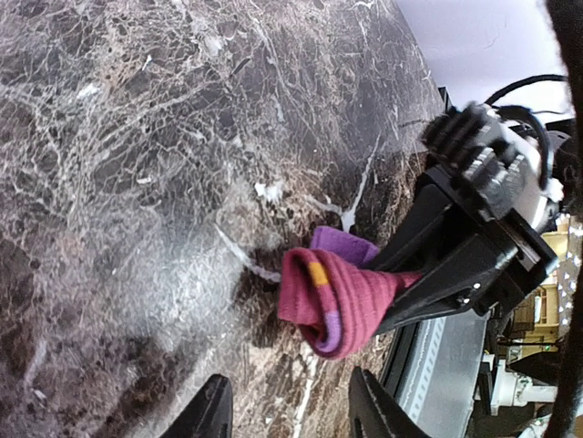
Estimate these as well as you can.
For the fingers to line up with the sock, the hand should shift 0.020 metres to the right.
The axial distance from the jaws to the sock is 0.038 metres.
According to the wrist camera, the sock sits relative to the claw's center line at 0.005 metres up.
